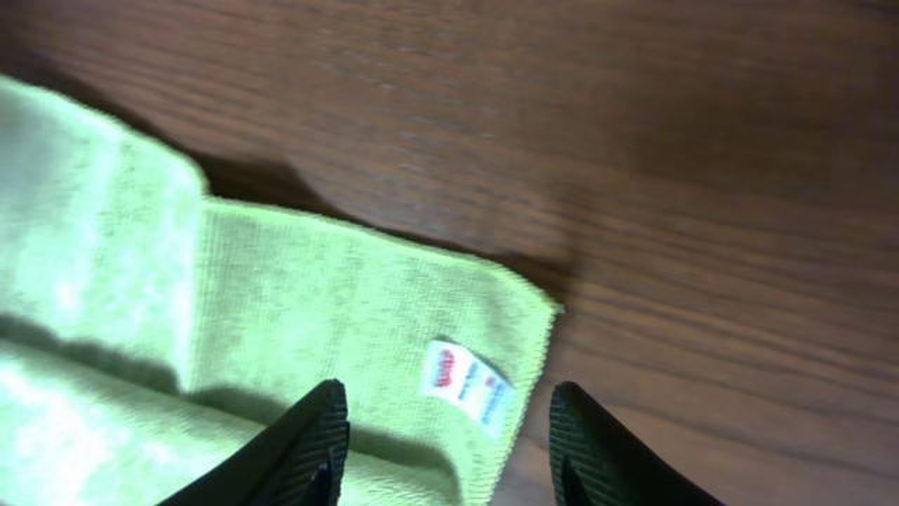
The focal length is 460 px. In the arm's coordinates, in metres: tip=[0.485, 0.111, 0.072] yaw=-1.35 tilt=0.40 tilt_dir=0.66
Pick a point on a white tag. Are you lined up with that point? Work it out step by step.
White tag: at (460, 380)
Spot straight below the gripper: (483, 330)
Gap right in the picture ≈ -0.009 m
Gap up in the picture ≈ -0.020 m
Picture right, in the arm's axes = (cos(yaw), sin(yaw)) = (cos(-1.35), sin(-1.35)) = (0.219, -0.976)
Picture up, in the arm's axes = (-sin(yaw), cos(yaw)) = (0.976, 0.219)
Move = gap right * picture right + gap up * picture up = -0.009 * (0.219, -0.976) + (-0.020) * (0.976, 0.219) = (-0.021, 0.004) m
Goal = tip + move = (0.485, 0.111) + (-0.021, 0.004) = (0.464, 0.115) m
Distance to move = sqrt((-0.021)^2 + 0.004^2) = 0.021 m
Lined up (within 0.02 m)? 0.021 >= 0.02, so no
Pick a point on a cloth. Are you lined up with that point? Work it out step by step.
Cloth: at (191, 301)
Spot straight below the gripper: (483, 330)
Gap right in the picture ≈ -0.125 m
Gap up in the picture ≈ 0.006 m
Picture right, in the arm's axes = (cos(yaw), sin(yaw)) = (cos(-1.35), sin(-1.35)) = (0.219, -0.976)
Picture up, in the arm's axes = (-sin(yaw), cos(yaw)) = (0.976, 0.219)
Move = gap right * picture right + gap up * picture up = -0.125 * (0.219, -0.976) + 0.006 * (0.976, 0.219) = (-0.022, 0.123) m
Goal = tip + move = (0.485, 0.111) + (-0.022, 0.123) = (0.463, 0.234) m
Distance to move = sqrt((-0.022)^2 + 0.123^2) = 0.125 m
Lined up (within 0.02 m)? 0.125 >= 0.02, so no
